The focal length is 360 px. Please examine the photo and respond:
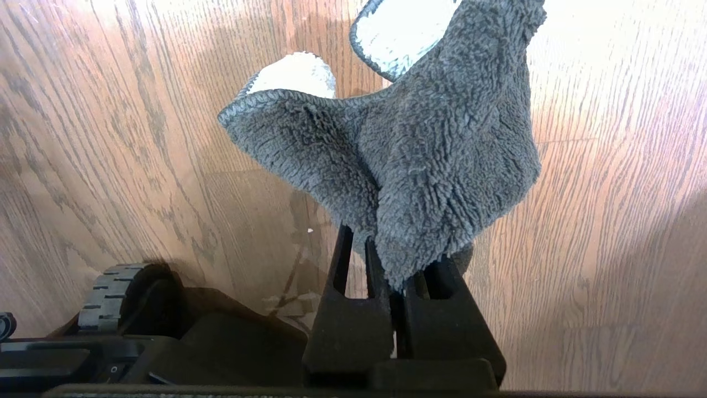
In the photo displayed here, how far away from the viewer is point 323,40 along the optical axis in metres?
0.404

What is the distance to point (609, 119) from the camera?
0.441m

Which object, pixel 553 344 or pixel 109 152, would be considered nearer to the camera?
pixel 109 152

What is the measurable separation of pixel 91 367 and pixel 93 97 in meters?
0.310

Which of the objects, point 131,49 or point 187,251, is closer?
point 131,49

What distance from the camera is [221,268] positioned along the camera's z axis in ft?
1.749

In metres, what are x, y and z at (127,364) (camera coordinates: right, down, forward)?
(-0.231, 0.170, 0.359)

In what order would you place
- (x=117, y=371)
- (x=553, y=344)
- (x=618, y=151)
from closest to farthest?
1. (x=117, y=371)
2. (x=618, y=151)
3. (x=553, y=344)

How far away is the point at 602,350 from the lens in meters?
0.596

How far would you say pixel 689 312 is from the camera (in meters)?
0.564

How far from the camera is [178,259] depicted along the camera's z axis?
52.8cm

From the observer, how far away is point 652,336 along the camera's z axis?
1.910 feet

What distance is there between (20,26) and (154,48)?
0.147 meters

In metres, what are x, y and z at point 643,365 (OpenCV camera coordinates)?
(0.502, 0.291, 0.610)

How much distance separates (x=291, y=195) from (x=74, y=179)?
29.6cm

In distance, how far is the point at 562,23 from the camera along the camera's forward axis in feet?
1.298

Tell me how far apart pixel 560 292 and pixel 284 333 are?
43.7 centimetres
